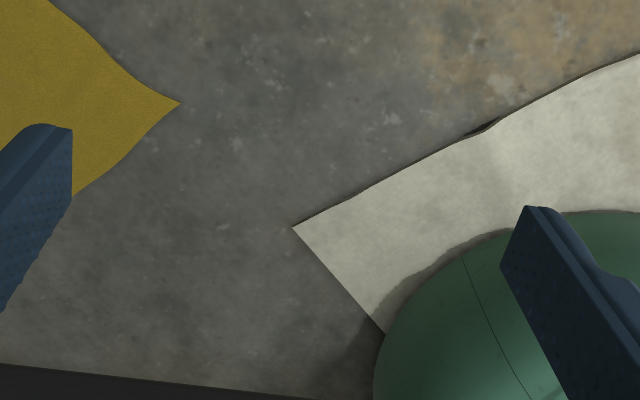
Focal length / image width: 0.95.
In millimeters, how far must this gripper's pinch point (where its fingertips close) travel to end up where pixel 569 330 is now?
67

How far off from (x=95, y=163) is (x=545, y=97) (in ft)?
1.652

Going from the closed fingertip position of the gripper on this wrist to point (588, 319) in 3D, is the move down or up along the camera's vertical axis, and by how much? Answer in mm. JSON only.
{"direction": "down", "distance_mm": 23}

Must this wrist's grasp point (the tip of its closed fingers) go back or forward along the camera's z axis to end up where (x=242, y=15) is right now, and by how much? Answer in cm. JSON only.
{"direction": "forward", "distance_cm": 46.4}

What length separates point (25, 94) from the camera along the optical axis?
25.61 inches

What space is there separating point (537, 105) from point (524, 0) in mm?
113

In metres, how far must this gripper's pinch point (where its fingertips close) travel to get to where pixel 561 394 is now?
0.518

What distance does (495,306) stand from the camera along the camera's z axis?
640 mm

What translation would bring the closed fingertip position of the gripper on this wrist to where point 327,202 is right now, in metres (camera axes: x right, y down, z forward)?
(0.013, 0.002, 0.569)

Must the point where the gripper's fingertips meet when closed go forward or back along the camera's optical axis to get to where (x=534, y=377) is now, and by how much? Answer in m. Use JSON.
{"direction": "forward", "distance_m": 0.428}

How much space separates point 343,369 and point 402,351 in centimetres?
14.8

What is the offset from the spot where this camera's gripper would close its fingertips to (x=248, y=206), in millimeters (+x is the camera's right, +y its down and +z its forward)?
(-80, 7, 570)

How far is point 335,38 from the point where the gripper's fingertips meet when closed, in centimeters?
50.6

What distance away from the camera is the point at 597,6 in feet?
2.033

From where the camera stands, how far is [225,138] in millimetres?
681

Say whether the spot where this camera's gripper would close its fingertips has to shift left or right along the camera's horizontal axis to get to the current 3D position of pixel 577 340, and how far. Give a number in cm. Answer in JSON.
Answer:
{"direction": "right", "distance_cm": 5.7}

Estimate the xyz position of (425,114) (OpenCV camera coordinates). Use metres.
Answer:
(0.116, -0.094, 0.672)

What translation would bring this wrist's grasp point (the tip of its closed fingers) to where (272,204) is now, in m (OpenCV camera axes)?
(-0.052, 0.005, 0.569)

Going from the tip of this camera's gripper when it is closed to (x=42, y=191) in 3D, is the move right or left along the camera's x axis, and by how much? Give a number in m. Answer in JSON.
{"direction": "left", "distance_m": 0.053}

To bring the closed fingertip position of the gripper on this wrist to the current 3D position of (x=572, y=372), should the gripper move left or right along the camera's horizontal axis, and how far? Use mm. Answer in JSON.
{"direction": "right", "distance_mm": 56}
